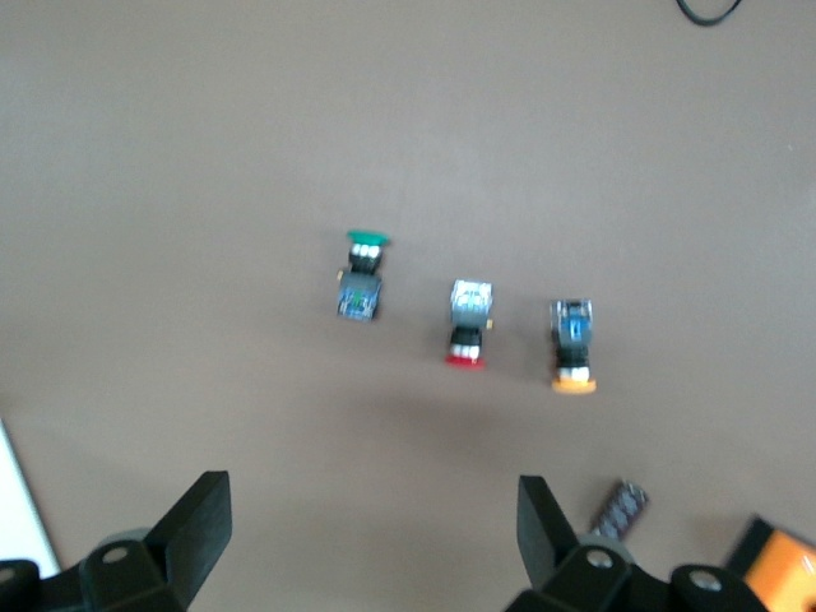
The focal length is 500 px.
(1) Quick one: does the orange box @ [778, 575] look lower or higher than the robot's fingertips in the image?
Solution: Lower.
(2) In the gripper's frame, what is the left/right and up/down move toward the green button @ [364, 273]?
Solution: Left by 3.0 cm, up by 5.7 cm.
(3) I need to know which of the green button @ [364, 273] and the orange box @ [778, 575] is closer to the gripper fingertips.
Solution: The green button.
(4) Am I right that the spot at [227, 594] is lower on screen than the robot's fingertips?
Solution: Yes.
